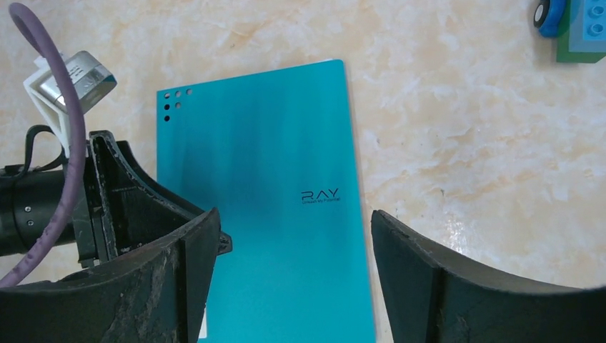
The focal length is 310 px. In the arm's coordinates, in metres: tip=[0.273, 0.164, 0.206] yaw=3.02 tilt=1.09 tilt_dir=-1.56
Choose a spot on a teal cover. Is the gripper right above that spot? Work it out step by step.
Teal cover: at (257, 153)
Going straight down, the gripper lands at: (340, 228)
Offset right in the image ≈ -0.094 m
Offset up in the image ≈ 0.087 m
Image right, in the arm's axes = (cos(yaw), sin(yaw)) = (cos(3.02), sin(3.02)) = (-0.993, 0.121)
Image up, in the arm's axes = (-sin(yaw), cos(yaw)) = (-0.121, -0.993)
Move = offset right × image right + offset up × image up = -0.094 × (-0.993, 0.121) + 0.087 × (-0.121, -0.993) = (0.083, -0.098) m
Goal = tip + move = (0.273, 0.164) + (0.083, -0.098) = (0.356, 0.066) m
Length of the move = √(0.083² + (-0.098)²) = 0.128 m
Lined up (within 0.02 m)? 0.128 ≥ 0.02, so no
